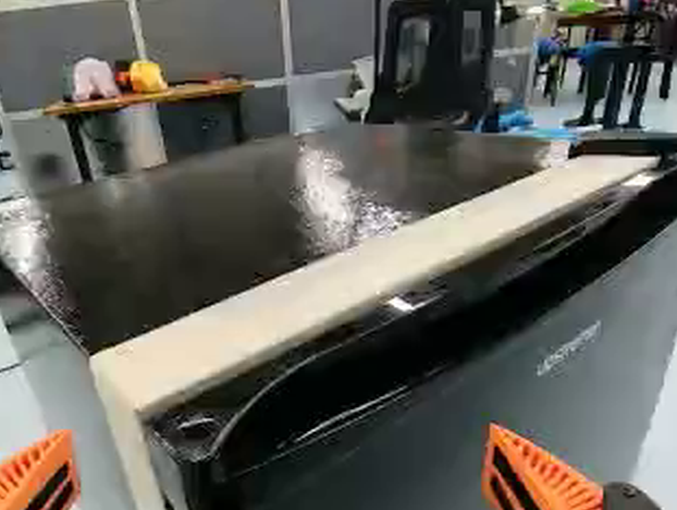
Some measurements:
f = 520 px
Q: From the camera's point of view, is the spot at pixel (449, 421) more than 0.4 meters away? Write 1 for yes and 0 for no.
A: 0
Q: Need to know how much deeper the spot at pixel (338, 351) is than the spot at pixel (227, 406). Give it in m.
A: 0.029 meters
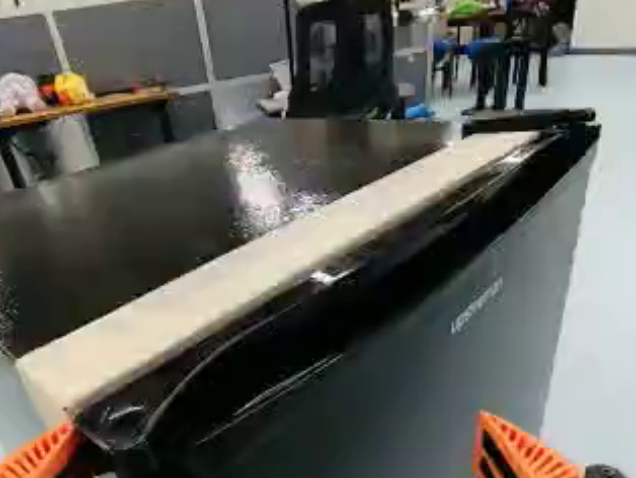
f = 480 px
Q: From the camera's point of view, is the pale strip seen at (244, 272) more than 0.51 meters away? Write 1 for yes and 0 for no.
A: 0
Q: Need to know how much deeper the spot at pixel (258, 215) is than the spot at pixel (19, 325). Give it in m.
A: 0.095 meters
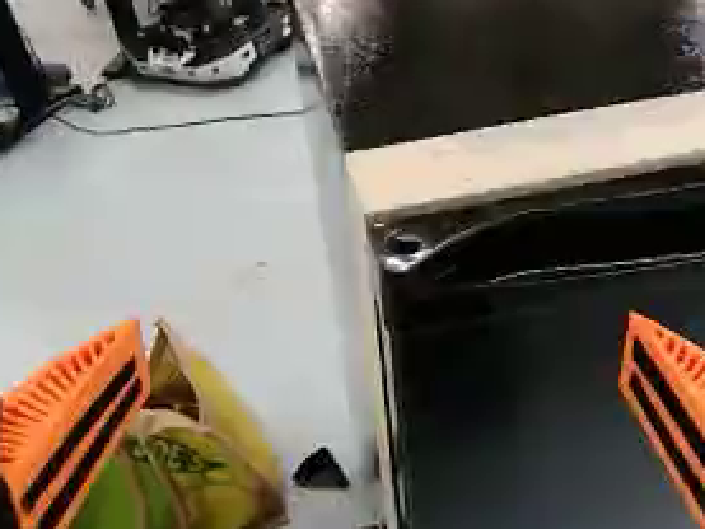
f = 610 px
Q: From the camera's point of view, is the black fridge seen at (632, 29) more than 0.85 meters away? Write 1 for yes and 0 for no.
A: 0
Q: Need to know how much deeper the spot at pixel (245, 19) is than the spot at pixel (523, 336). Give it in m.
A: 2.022 meters
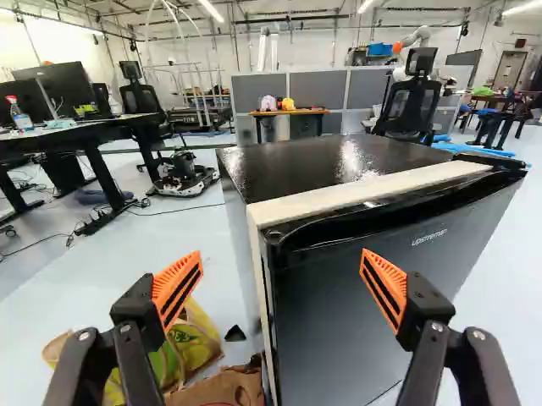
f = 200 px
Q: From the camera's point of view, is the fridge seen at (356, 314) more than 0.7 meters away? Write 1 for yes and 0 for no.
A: 0
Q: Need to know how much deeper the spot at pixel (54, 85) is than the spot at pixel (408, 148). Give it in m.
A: 0.930 meters
